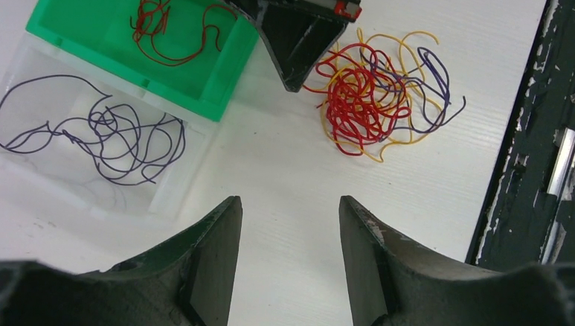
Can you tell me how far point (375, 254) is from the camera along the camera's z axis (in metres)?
0.083

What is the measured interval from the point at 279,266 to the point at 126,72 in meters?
0.241

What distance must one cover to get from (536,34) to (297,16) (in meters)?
0.278

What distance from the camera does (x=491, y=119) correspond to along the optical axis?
330 millimetres

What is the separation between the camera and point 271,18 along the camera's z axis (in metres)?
0.216

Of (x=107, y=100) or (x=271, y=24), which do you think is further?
(x=107, y=100)

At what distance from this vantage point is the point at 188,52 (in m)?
0.355

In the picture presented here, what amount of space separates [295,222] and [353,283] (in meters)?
0.236

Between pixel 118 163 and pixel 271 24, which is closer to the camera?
pixel 271 24

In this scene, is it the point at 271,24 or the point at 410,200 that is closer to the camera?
the point at 271,24

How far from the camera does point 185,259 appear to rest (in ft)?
0.259

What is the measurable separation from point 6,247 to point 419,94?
0.494 m

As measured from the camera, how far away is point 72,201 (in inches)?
11.28

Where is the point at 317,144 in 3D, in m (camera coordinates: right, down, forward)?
(0.033, -0.020, 0.344)

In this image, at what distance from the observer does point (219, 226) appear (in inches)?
4.10

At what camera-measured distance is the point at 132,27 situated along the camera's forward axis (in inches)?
13.76

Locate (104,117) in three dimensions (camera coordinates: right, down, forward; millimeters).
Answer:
(-204, -50, 361)

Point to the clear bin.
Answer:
(175, 196)
